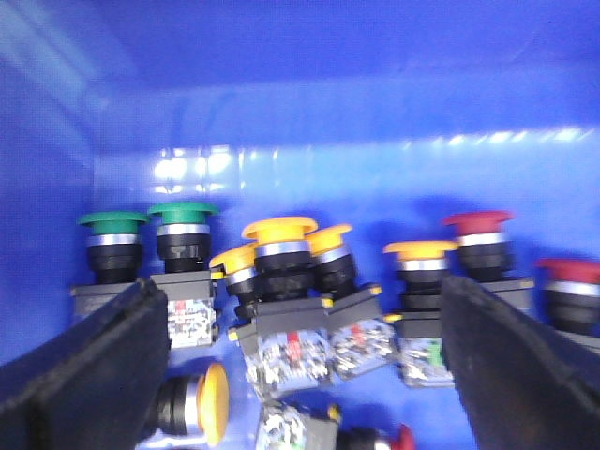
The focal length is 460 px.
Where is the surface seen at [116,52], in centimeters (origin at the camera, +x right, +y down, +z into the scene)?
(-10.0, -8.3, 25.3)

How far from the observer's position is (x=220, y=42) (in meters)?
0.25

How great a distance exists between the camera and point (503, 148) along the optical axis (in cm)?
28.8

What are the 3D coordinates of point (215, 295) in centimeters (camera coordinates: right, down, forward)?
(-4.6, 4.9, 24.7)

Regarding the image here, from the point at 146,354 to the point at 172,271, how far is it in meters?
0.16

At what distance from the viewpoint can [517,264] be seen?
270 mm

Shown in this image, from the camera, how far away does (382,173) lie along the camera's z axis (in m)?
0.29

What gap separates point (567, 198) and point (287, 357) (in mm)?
195

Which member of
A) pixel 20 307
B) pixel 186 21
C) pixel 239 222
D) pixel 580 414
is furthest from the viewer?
pixel 239 222

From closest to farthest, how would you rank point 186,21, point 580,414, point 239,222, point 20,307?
1. point 580,414
2. point 20,307
3. point 186,21
4. point 239,222

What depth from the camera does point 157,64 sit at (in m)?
0.27

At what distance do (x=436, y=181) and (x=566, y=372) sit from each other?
0.23 meters

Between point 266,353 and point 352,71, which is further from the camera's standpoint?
point 352,71

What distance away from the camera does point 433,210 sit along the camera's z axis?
28.0 centimetres

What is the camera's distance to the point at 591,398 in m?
0.06

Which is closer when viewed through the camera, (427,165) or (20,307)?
(20,307)

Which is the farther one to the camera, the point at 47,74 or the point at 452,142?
the point at 452,142

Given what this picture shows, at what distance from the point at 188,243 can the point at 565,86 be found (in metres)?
0.25

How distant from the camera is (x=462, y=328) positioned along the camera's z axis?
0.10 metres

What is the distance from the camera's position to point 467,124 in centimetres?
29.2

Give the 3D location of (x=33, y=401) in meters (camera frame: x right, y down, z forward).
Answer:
(-0.035, 0.026, 0.061)

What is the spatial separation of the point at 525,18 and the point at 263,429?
0.25 meters

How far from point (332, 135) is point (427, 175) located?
64 millimetres
